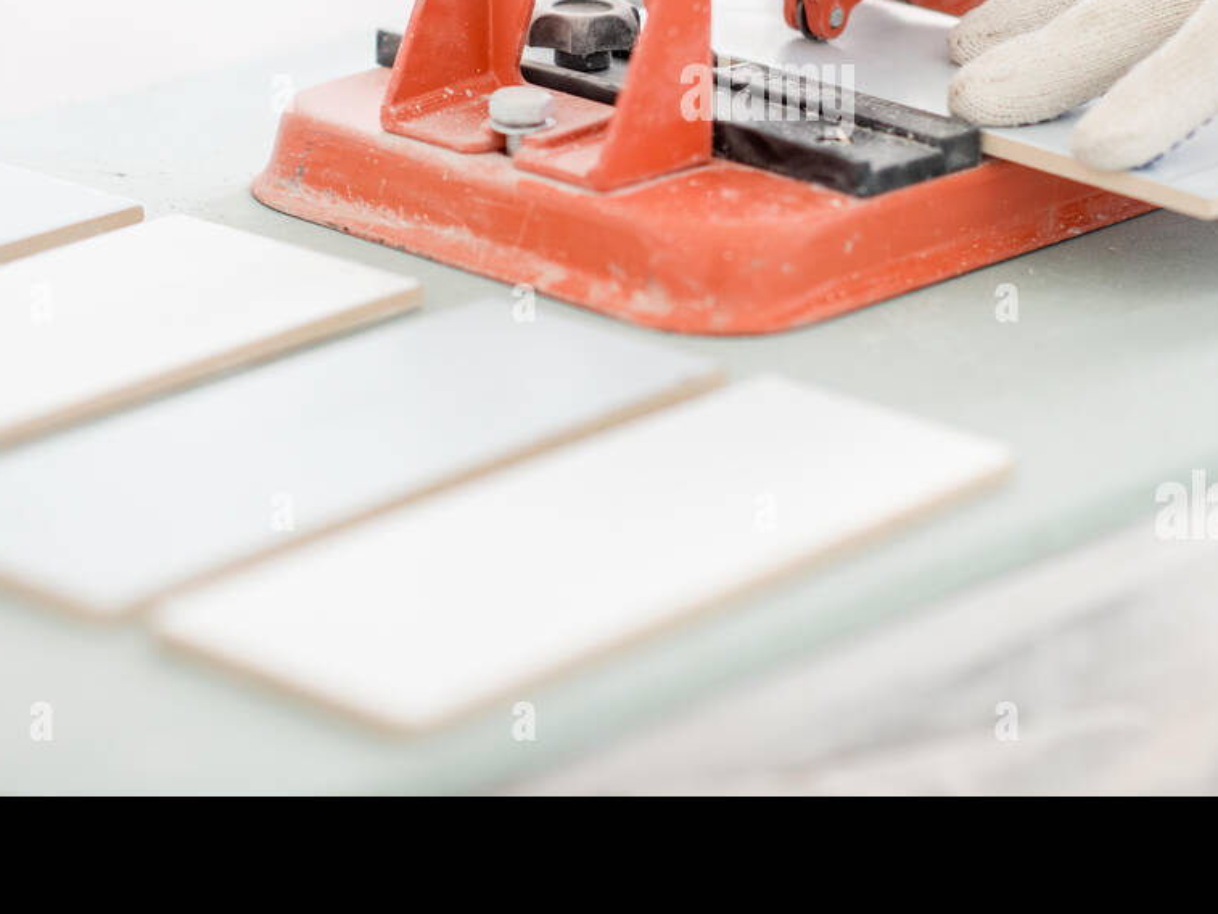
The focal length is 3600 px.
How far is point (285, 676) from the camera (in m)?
0.69
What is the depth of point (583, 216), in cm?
84.7
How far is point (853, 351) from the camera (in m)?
0.82
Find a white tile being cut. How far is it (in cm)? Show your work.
Position in the image: (573, 554)
Edge pixels: (172, 641), (999, 446)
Span in pixels = sqrt((999 - 172)**2 + (641 - 446)**2) = 850 px
Actual span ~ 17.1 cm
Depth = focal length * actual span / span in pixels = 3600 * 17.1 / 850 = 72.4 cm
